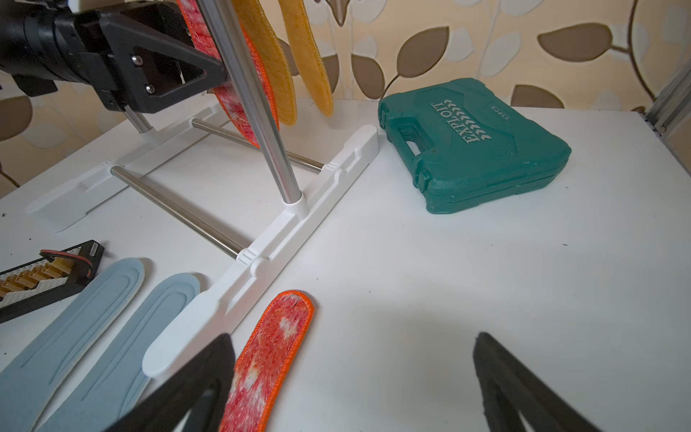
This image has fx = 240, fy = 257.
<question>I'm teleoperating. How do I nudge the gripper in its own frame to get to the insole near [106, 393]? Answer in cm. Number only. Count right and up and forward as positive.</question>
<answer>(-23.8, -16.3, 7.1)</answer>
